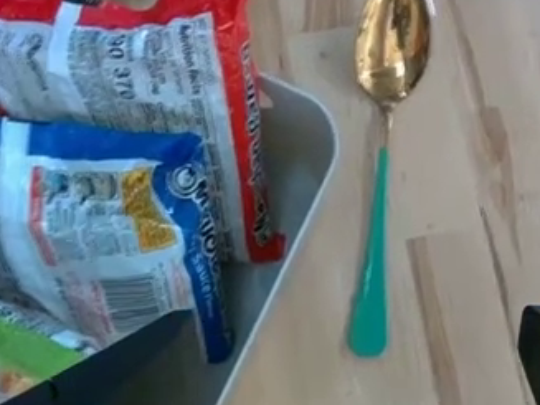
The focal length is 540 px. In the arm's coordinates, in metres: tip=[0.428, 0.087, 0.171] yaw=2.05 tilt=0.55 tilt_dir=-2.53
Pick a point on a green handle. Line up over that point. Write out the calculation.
Green handle: pixel (369, 308)
Going straight down, the gripper lands at: (369, 342)
Error right in the picture ≈ 0.000 m
Error up in the picture ≈ 0.018 m
Picture right, in the arm's axes = (cos(yaw), sin(yaw)) = (cos(2.05), sin(2.05)) = (-0.461, 0.887)
Picture up, in the arm's axes = (-sin(yaw), cos(yaw)) = (-0.887, -0.461)
Move = error right × picture right + error up × picture up = 0.000 × (-0.461, 0.887) + 0.018 × (-0.887, -0.461) = (-0.016, -0.008) m
New position = tip + move = (0.428, 0.087) + (-0.016, -0.008) = (0.412, 0.079) m
Length of the move = √((-0.016)² + (-0.008)²) = 0.018 m
Lined up before the move (within 0.02 m)? 0.018 < 0.02, so yes
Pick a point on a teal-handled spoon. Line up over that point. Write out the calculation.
Teal-handled spoon: pixel (395, 17)
Going straight down, the gripper lands at: (369, 342)
Error right in the picture ≈ 0.016 m
Error up in the picture ≈ 0.165 m
Picture right, in the arm's axes = (cos(yaw), sin(yaw)) = (cos(2.05), sin(2.05)) = (-0.461, 0.887)
Picture up, in the arm's axes = (-sin(yaw), cos(yaw)) = (-0.887, -0.461)
Move = error right × picture right + error up × picture up = 0.016 × (-0.461, 0.887) + 0.165 × (-0.887, -0.461) = (-0.154, -0.062) m
New position = tip + move = (0.428, 0.087) + (-0.154, -0.062) = (0.274, 0.025) m
Length of the move = √((-0.154)² + (-0.062)²) = 0.166 m
Lined up before the move (within 0.02 m)? 0.166 ≥ 0.02, so no
